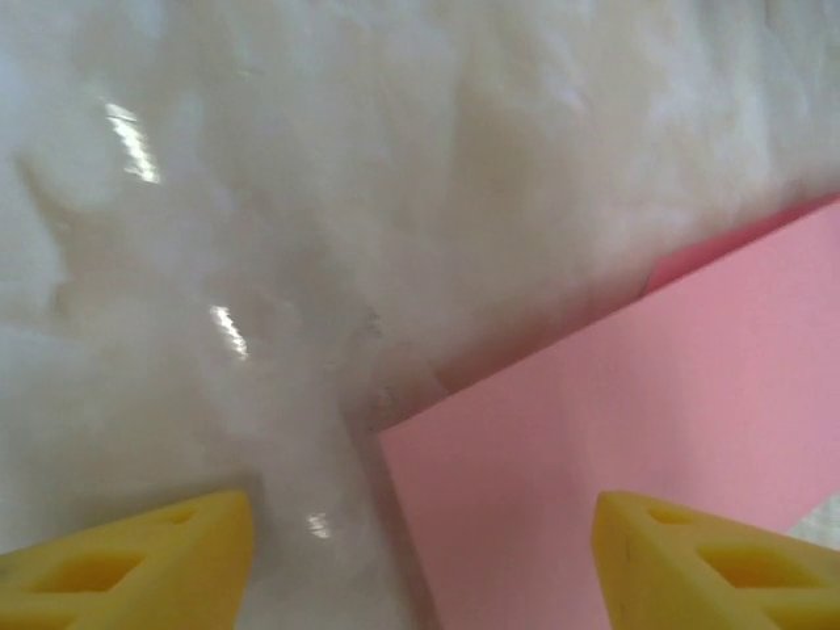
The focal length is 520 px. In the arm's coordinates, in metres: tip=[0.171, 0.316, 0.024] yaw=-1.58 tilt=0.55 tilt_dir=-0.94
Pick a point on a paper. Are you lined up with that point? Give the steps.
Paper: pixel (696, 399)
Going straight down, the gripper lands at: (395, 486)
Error right in the picture ≈ 0.087 m
Error up in the picture ≈ 0.008 m
Picture right, in the arm's axes = (cos(yaw), sin(yaw)) = (cos(-1.58), sin(-1.58)) = (-0.009, -1.000)
Picture up, in the arm's axes = (-sin(yaw), cos(yaw)) = (1.000, -0.009)
Move = error right × picture right + error up × picture up = 0.087 × (-0.009, -1.000) + 0.008 × (1.000, -0.009) = (0.007, -0.087) m
Target = tip + move = (0.171, 0.316) + (0.007, -0.087) = (0.178, 0.229) m
Distance to move = √(0.007² + (-0.087)²) = 0.087 m
Lined up (within 0.02 m)? 0.087 ≥ 0.02, so no
